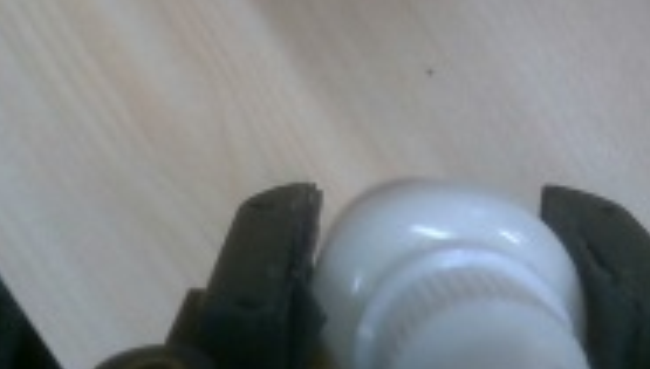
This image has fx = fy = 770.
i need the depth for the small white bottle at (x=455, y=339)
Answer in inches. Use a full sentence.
The z-distance from the camera to the small white bottle at (x=455, y=339) is 2.7 inches.
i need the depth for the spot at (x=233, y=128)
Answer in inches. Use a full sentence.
The z-distance from the camera to the spot at (x=233, y=128) is 8.0 inches.
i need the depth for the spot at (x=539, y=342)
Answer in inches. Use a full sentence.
The z-distance from the camera to the spot at (x=539, y=342) is 2.6 inches.
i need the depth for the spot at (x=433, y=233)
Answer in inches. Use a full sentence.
The z-distance from the camera to the spot at (x=433, y=233) is 3.2 inches.
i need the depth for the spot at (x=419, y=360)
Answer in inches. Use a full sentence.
The z-distance from the camera to the spot at (x=419, y=360) is 2.7 inches.
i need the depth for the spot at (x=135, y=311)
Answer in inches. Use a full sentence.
The z-distance from the camera to the spot at (x=135, y=311) is 8.1 inches.
